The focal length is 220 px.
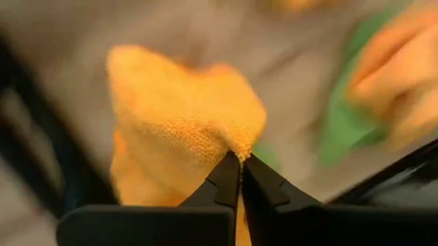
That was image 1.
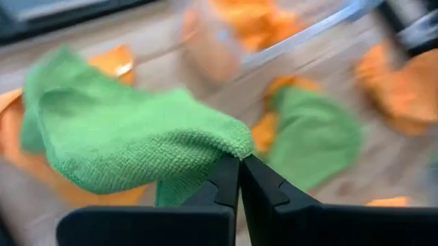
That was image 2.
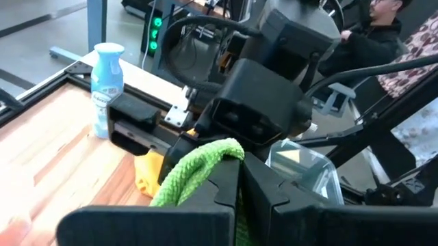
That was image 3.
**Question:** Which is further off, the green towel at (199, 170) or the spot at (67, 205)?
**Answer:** The spot at (67, 205) is farther.

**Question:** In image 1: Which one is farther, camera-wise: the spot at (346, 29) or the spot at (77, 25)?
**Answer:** That's the spot at (346, 29).

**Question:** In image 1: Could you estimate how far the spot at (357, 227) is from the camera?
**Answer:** 36 mm, roughly.

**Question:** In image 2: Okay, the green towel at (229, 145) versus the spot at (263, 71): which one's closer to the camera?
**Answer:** It looks like the green towel at (229, 145) is nearer.

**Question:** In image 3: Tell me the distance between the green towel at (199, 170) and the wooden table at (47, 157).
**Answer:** I'd say 502 mm.

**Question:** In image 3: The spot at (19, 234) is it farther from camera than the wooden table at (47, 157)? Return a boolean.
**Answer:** false

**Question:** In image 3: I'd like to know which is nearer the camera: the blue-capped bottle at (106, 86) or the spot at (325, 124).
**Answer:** That's the blue-capped bottle at (106, 86).

